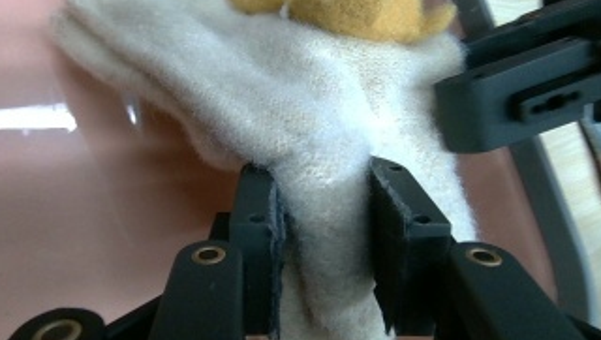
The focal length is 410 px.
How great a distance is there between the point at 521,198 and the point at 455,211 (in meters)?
0.06

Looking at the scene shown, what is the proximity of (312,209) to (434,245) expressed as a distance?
0.090ft

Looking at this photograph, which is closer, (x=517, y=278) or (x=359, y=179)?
(x=517, y=278)

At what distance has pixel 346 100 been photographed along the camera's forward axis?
0.10 metres

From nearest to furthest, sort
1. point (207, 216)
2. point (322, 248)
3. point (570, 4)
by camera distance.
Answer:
point (322, 248) < point (570, 4) < point (207, 216)

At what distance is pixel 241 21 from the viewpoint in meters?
0.13

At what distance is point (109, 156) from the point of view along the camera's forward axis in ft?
0.52

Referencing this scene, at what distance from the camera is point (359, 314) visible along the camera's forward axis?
0.10 meters

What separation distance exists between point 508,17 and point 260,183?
374mm

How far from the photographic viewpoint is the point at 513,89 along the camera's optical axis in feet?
0.37

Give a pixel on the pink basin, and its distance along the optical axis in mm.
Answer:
(8, 185), 139 mm

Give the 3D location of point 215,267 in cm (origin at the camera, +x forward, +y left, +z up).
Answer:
(6.6, 1.4, -1.6)

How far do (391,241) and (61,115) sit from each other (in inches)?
5.36

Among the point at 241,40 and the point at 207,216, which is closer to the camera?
the point at 241,40

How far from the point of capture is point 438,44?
0.396ft

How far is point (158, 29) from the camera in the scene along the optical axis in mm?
114

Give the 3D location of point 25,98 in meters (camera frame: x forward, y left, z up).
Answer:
(0.148, 0.103, 0.027)

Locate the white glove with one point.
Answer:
(301, 128)

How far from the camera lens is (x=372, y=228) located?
0.10 metres
